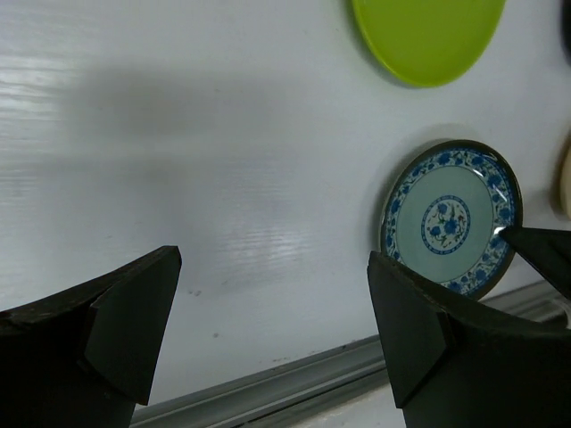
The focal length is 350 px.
Check the distance from my fingertips to the blue-patterned plate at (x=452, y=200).
Answer: approximately 234 mm
